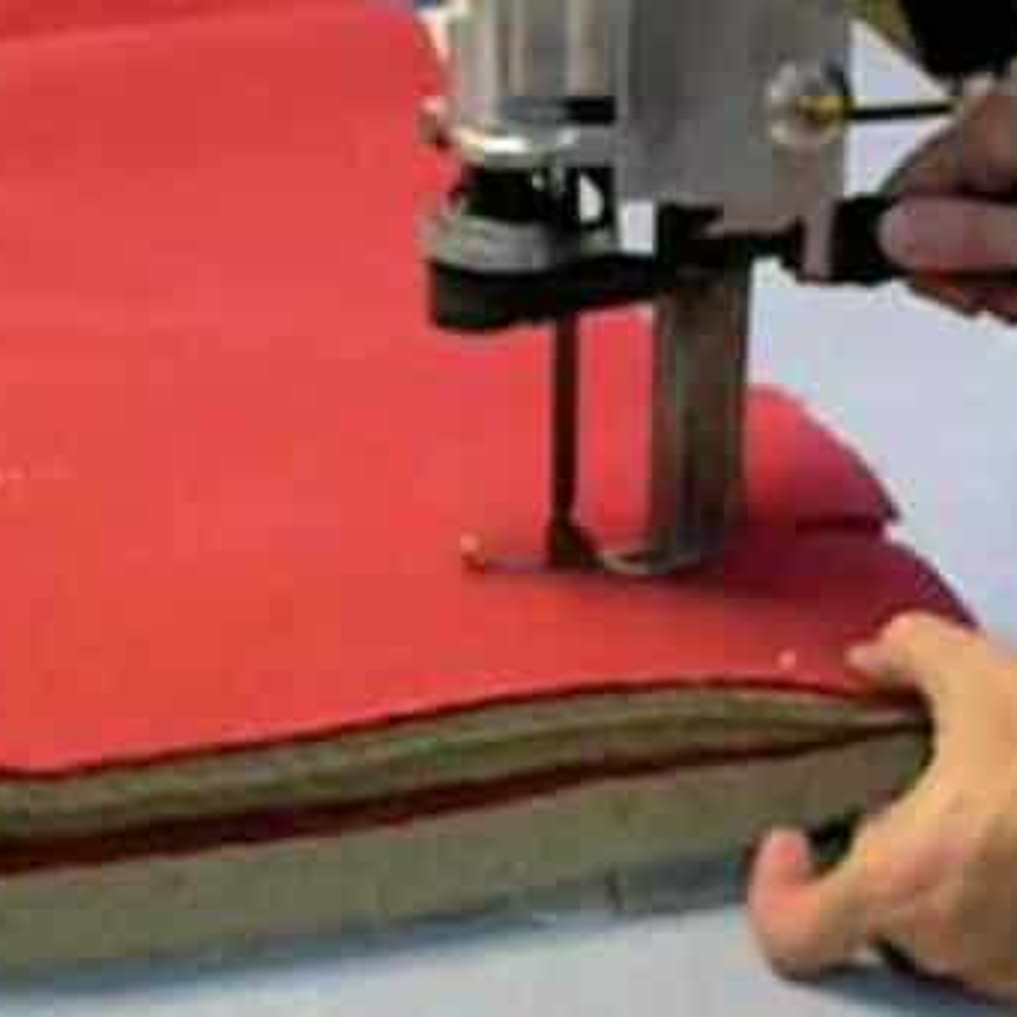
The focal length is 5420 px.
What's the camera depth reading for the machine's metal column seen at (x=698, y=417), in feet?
About 6.4 ft from the camera.
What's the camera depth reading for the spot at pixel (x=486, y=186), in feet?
About 6.1 ft from the camera.
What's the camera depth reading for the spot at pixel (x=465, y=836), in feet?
About 6.0 ft from the camera.
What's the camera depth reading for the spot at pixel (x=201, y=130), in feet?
About 7.6 ft from the camera.
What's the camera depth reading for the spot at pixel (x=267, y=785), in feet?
About 5.9 ft from the camera.
